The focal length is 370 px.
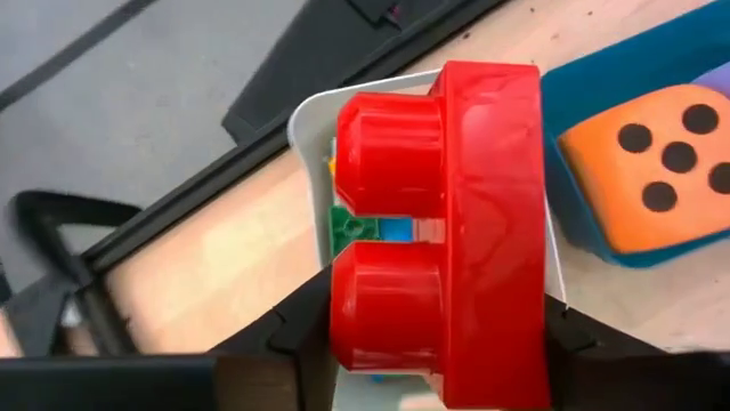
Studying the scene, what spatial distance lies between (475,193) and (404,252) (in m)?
0.018

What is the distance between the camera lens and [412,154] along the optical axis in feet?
0.228

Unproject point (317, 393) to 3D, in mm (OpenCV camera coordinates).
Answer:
(-10, 36, 72)

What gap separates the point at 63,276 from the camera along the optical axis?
29.5 cm

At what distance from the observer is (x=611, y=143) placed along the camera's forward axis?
197 mm

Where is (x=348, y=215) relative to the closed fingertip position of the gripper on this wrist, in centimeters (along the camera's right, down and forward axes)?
(-2.3, -1.5, 13.7)

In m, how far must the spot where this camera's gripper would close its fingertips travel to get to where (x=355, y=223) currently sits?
0.137

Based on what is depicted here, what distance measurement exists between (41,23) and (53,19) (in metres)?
0.047

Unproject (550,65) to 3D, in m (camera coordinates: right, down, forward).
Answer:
(0.143, -0.112, 0.287)

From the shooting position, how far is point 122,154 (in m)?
1.187

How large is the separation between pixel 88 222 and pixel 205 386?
369 millimetres

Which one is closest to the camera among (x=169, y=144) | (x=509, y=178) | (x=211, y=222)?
(x=509, y=178)

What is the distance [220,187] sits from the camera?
30.3cm

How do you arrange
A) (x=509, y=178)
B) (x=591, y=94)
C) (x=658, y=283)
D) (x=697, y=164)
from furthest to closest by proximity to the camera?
(x=658, y=283), (x=591, y=94), (x=697, y=164), (x=509, y=178)

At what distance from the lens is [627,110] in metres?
0.198

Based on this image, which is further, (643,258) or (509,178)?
(643,258)

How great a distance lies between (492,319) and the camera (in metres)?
0.065

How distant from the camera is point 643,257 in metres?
0.205

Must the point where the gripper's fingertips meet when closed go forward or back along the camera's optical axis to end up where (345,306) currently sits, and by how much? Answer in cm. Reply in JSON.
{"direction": "back", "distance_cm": 4.0}

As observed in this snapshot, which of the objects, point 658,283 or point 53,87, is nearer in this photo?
point 658,283

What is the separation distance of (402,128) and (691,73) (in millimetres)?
237

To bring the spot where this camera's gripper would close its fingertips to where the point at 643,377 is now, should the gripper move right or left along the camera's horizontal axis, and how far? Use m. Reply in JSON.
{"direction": "right", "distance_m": 0.023}

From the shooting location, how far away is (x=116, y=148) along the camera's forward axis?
1.194 metres

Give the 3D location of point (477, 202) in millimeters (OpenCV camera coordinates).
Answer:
(20, -1, 66)

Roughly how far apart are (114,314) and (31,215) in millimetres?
103

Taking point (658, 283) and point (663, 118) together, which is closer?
point (663, 118)

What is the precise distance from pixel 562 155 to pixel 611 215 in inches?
1.76
